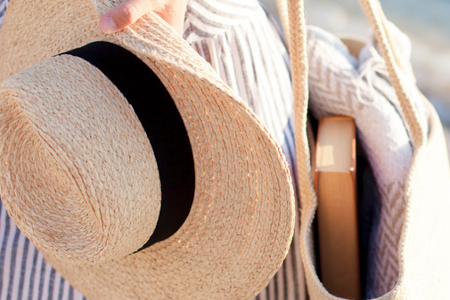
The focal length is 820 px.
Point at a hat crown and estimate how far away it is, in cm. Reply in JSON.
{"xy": [75, 162], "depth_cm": 61.3}
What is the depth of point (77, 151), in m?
0.612
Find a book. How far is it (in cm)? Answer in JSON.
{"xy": [337, 206], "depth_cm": 75.7}
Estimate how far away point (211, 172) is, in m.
0.689
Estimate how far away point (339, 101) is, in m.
0.827
